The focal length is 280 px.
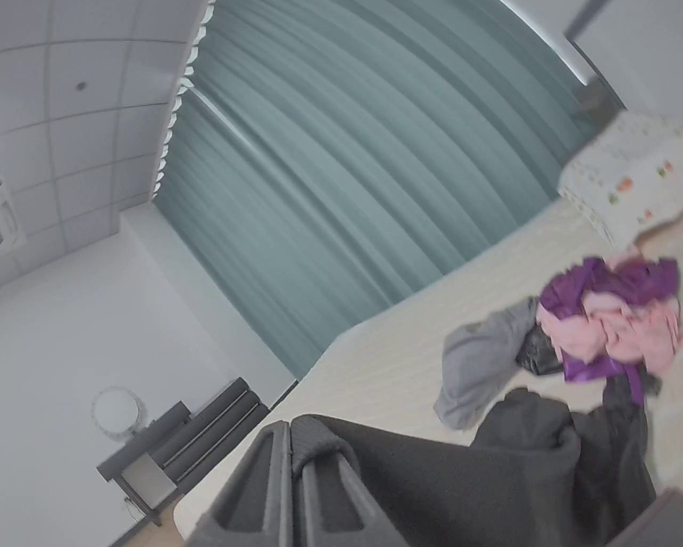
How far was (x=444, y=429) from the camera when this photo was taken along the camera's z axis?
50.8 centimetres

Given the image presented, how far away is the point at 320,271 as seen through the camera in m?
2.202

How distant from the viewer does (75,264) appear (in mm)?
2223

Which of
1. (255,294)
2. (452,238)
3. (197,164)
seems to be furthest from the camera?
(255,294)

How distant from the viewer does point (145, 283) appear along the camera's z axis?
2.715 m

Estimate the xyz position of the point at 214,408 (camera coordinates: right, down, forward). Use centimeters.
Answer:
(-120.8, 133.1, 232.6)

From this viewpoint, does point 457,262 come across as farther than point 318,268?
No

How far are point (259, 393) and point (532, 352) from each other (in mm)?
2800

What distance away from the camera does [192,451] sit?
1.974 metres

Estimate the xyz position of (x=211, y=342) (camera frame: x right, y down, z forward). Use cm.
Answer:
(-136.5, 74.5, 266.8)

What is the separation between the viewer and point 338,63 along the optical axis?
1415mm

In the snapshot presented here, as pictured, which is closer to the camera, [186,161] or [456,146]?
[456,146]

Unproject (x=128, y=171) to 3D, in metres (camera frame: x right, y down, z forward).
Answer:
(-2.138, -1.093, 2.214)

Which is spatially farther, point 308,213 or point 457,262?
point 308,213

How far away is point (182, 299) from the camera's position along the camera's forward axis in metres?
2.636

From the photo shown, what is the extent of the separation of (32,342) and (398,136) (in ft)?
11.984

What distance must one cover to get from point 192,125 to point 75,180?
47.88 inches

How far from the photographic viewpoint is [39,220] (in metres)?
1.572

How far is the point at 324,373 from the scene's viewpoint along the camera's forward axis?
136.5 cm

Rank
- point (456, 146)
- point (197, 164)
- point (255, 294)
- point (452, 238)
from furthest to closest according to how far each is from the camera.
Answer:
point (255, 294), point (197, 164), point (452, 238), point (456, 146)

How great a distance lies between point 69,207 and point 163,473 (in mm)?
2789

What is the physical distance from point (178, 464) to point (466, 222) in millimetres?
2899

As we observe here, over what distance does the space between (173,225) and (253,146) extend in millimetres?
1741
